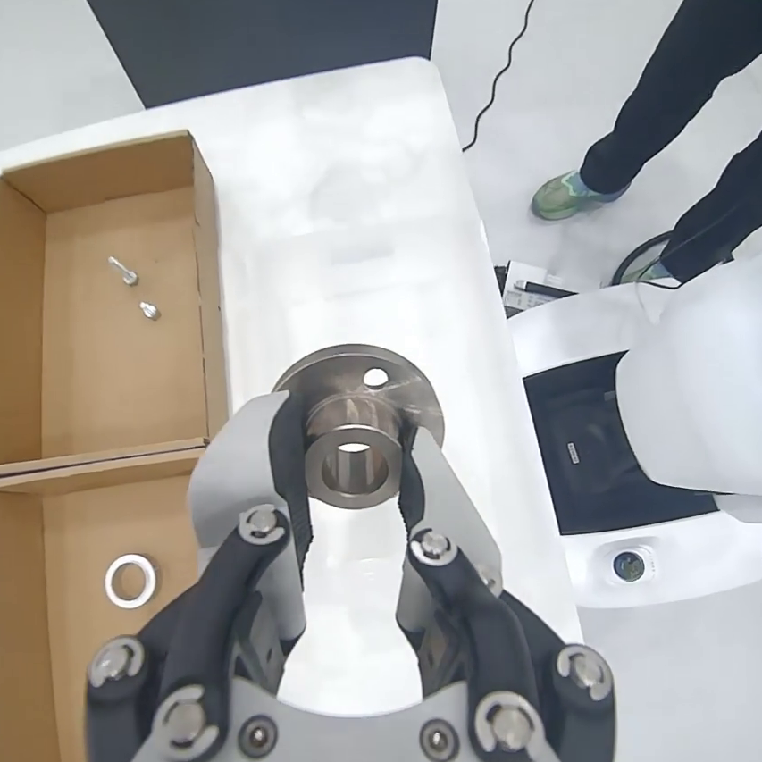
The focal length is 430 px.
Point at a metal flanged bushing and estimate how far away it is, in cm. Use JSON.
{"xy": [359, 396], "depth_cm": 13.8}
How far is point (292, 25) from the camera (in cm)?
92.1
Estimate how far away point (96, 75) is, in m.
1.37
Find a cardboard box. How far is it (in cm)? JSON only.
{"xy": [50, 422], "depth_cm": 44.1}
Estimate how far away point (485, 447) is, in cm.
41.1
